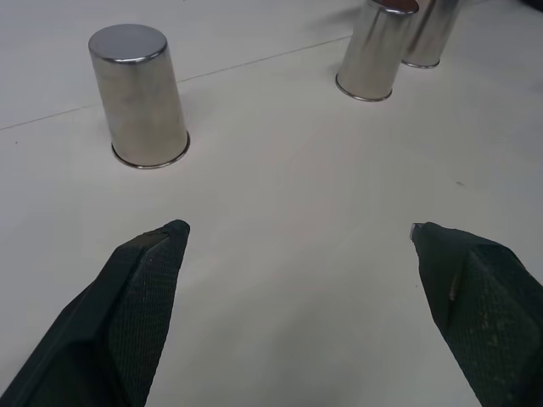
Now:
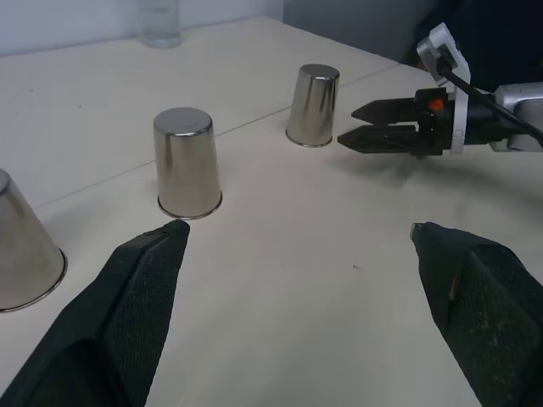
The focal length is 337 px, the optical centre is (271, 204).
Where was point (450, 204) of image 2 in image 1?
out of view
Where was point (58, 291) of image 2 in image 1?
[185, 158]
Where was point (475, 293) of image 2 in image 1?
on the gripper
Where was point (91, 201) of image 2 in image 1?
[206, 86]
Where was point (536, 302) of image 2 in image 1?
on the gripper
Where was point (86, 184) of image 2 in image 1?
[200, 70]
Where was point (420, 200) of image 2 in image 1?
[535, 134]
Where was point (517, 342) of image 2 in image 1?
on the gripper
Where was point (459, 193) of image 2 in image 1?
out of view
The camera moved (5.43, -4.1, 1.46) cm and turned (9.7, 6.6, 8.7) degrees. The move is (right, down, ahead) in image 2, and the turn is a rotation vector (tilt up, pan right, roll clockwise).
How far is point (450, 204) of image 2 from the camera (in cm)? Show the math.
In image 1: out of view, so can't triangulate
Depth by eye ≈ 33.6 cm
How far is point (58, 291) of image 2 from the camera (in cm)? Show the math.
In image 1: (185, 158)
Lens distortion: small
Without the rotation = (185, 158) rotated by (-9.7, -6.6, -8.7) degrees = (141, 232)
Disparity in x = 141 − 58 = 83 px
Pixels from centre = 141 − 271 = -130 px
Depth = (focal length × move right − pixels from centre × move ahead) / disparity = (337 × 5.43 − (-130) × 1.46) / 83 = (1829.91 − (-189.8)) / 83 = 2019.71 / 83 = 24.3 cm
